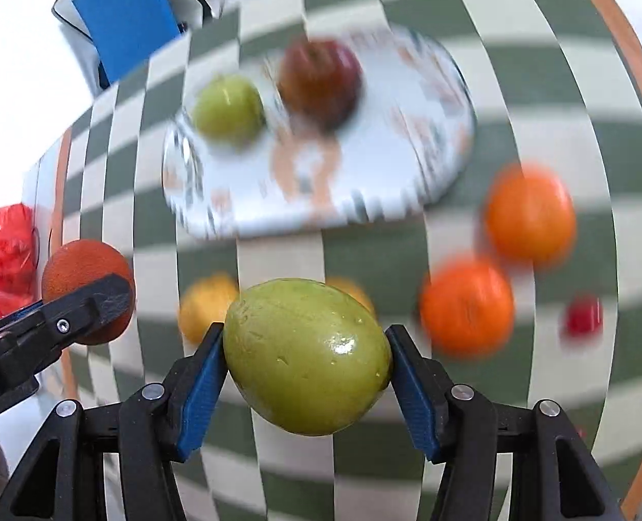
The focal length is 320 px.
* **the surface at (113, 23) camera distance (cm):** 58.1
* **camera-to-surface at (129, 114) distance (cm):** 35.2
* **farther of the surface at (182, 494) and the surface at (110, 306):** surface at (182, 494)
